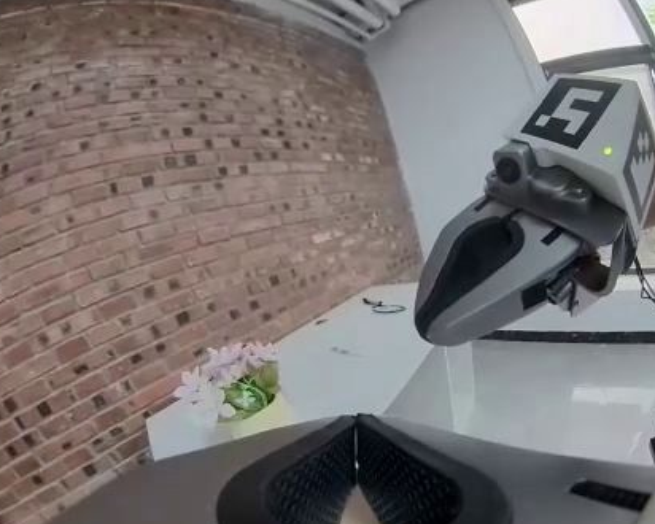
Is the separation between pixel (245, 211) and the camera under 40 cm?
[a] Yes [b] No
[b] No
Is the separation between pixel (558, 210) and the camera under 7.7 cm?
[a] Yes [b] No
[b] No
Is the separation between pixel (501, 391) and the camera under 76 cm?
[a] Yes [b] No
[b] No
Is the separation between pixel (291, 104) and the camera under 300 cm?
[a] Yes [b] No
[a] Yes
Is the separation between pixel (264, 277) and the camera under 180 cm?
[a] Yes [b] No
[a] Yes
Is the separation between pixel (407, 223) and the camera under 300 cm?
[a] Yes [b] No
[a] Yes
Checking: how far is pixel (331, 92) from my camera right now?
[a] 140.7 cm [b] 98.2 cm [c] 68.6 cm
[a] 140.7 cm
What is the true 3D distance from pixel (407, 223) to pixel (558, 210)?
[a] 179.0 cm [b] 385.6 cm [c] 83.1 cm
[a] 179.0 cm
